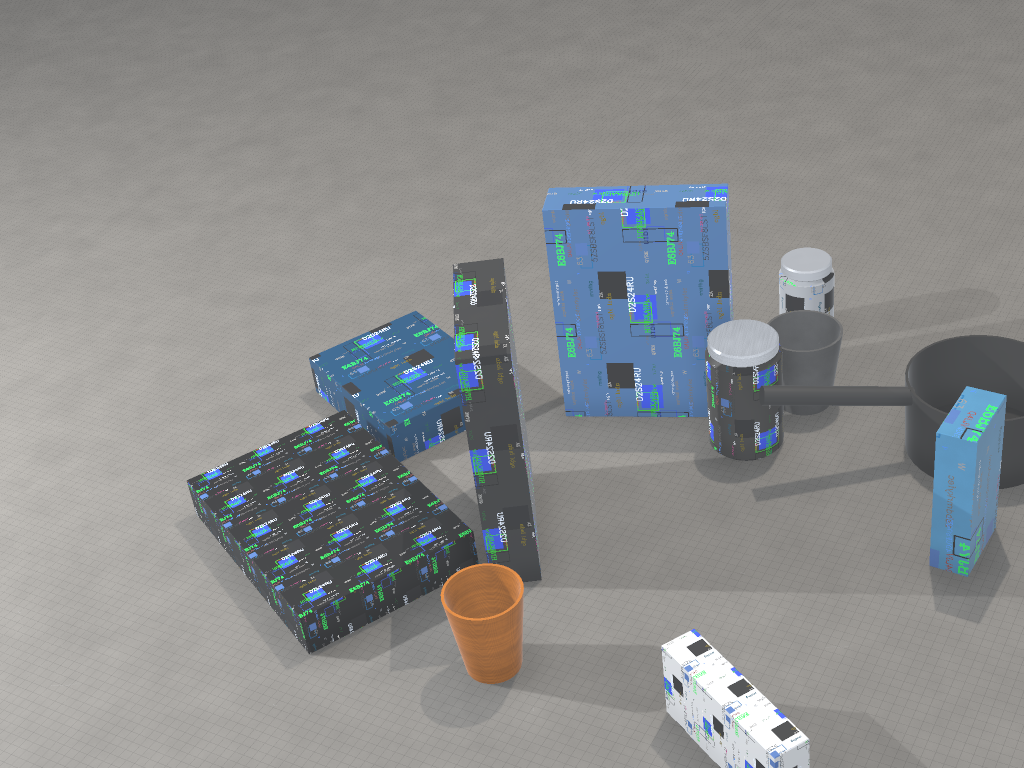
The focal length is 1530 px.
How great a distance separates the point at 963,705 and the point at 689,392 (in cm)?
54.0

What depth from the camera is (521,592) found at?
1488 mm

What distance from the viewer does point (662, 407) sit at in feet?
6.093

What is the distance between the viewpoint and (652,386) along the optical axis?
1842mm

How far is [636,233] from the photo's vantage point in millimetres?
1725

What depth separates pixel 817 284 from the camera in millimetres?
1907

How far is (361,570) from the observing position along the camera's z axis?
161.3 centimetres

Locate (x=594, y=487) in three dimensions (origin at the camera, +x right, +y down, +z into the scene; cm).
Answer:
(9.5, 12.0, 176.8)

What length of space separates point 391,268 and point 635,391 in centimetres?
54.4

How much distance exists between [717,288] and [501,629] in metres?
0.503

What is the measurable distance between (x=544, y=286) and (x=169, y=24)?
144.8 centimetres

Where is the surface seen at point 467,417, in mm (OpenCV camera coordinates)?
(-44, 33, 1521)

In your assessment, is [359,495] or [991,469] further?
[359,495]

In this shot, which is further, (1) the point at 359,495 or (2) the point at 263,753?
(1) the point at 359,495

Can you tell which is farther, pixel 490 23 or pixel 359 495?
pixel 490 23

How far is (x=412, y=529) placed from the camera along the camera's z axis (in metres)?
1.659

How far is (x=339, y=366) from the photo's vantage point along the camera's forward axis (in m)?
1.942
